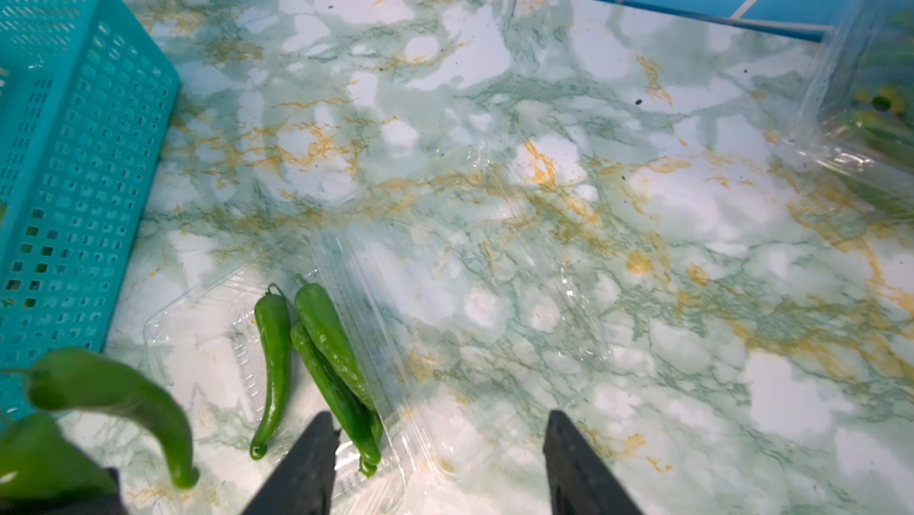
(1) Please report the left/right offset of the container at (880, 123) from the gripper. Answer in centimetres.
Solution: 24 centimetres right
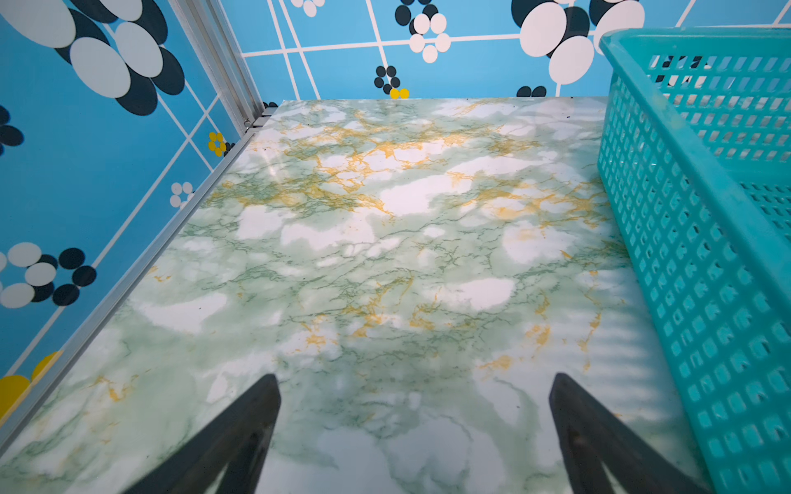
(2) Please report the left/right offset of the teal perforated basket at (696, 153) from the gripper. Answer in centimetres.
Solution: 13 centimetres right
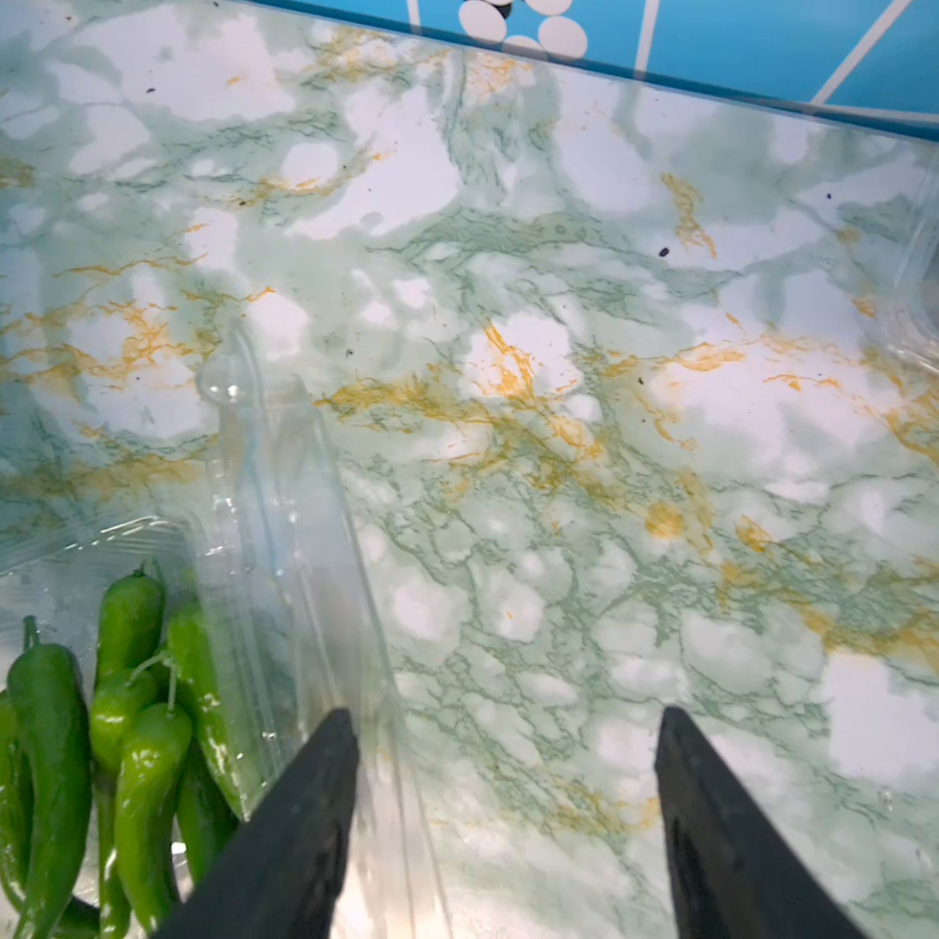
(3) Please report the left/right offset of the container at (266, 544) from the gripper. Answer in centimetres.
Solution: 10 centimetres left
